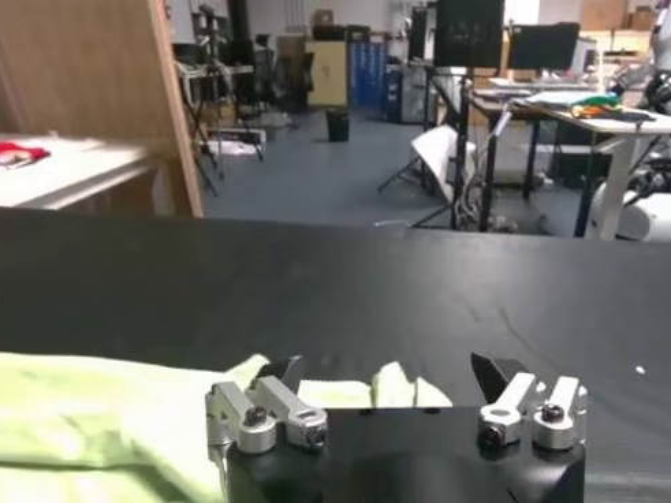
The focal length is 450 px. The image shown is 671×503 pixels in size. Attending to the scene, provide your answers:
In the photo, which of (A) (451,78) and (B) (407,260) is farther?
(A) (451,78)

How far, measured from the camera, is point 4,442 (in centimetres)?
26.7

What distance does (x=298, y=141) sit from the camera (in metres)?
5.281

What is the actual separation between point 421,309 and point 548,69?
379.9 cm

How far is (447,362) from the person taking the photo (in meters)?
0.341

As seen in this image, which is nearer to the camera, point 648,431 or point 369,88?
point 648,431

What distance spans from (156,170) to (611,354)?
1.186 meters

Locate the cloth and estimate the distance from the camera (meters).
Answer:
[64, 409], 0.287 meters

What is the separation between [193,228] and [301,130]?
5.516 metres

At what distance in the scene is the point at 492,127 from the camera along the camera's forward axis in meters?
2.097

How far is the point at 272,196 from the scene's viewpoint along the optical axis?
11.358ft

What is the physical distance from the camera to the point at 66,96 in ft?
4.727

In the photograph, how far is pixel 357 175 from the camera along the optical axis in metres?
3.877

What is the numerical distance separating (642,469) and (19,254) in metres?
0.645

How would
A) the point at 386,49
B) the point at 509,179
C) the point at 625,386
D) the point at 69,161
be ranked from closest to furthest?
the point at 625,386 → the point at 69,161 → the point at 509,179 → the point at 386,49

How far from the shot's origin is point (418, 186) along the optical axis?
11.662ft

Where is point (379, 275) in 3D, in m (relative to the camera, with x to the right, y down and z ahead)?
(0.047, 0.025, 0.476)

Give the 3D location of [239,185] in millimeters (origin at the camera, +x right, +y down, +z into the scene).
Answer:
(-766, -535, 3713)
